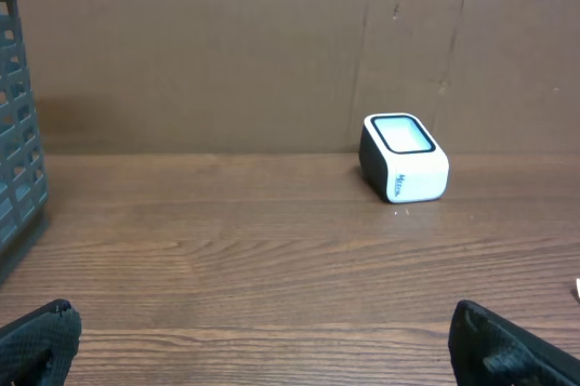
Approach-axis distance from fingertips to the white barcode scanner, please.
360 mm
Sideways move to line up with the white barcode scanner, please.
right by 190 mm
